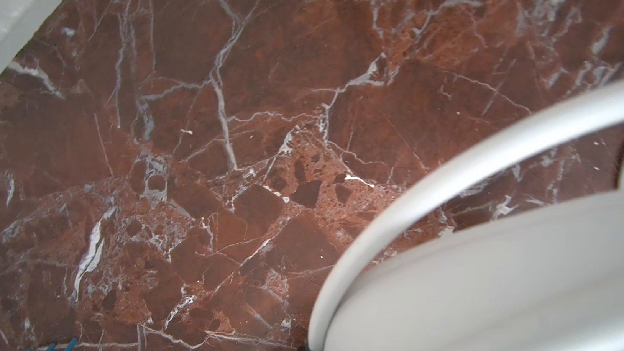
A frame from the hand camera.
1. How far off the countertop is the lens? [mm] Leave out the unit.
238
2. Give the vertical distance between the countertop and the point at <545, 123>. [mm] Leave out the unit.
177
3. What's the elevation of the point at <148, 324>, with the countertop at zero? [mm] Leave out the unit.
0
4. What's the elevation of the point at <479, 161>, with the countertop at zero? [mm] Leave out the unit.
176
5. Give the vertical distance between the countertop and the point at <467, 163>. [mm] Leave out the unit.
176
